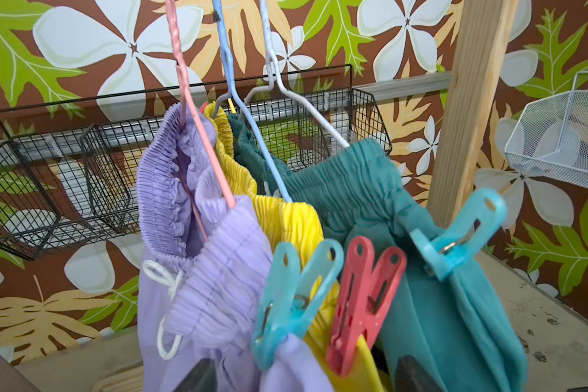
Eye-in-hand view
Q: If the camera were level and pointing due north, would the teal shorts at (450, 315) be toward the east or west?
A: east
Q: If the teal shorts at (450, 315) is the target, which direction of camera turn would worsen the aim, left or right?
A: left
